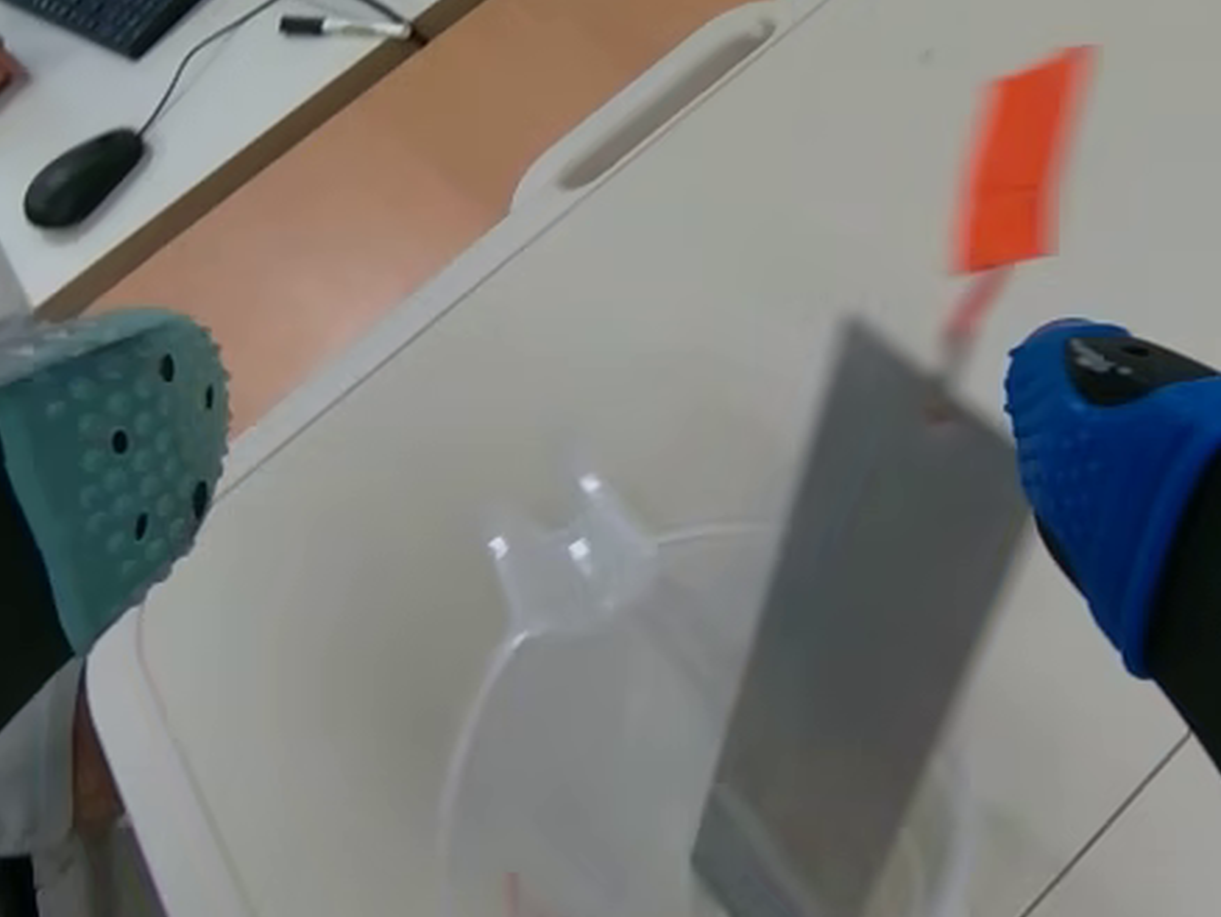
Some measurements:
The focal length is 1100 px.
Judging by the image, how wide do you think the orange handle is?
0.030 meters or so.
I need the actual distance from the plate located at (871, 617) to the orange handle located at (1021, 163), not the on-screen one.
roughly 0.209 meters
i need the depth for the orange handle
Approximately 0.350 meters.
